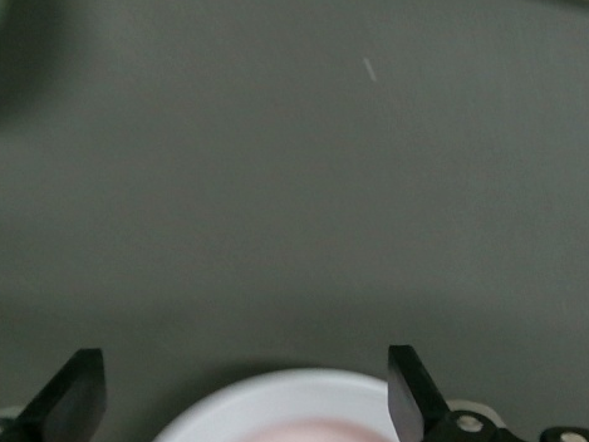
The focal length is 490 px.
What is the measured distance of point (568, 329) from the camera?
1.093ft

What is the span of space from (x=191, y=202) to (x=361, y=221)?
4.16 inches

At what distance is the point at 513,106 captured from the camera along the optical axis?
1.003 feet

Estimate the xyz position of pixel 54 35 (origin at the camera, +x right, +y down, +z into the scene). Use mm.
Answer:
(-137, -106, 266)

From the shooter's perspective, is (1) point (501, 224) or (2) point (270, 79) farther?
(1) point (501, 224)

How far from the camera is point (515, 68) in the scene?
0.30 meters

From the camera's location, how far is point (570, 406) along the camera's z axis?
34.2cm

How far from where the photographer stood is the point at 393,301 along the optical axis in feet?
1.04

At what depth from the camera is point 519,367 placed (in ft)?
1.09

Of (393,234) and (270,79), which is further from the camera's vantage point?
(393,234)

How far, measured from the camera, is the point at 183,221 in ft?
0.97

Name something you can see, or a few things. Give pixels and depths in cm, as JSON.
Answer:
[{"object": "plate", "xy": [250, 441], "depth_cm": 30.5}]

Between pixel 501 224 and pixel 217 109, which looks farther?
pixel 501 224

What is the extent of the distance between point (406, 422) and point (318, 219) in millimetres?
180

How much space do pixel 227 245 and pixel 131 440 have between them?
0.14 metres

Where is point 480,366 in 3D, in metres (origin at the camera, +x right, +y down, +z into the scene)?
(0.123, 0.096, 0.331)

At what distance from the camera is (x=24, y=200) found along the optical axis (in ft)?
0.93

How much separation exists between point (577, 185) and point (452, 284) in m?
0.10
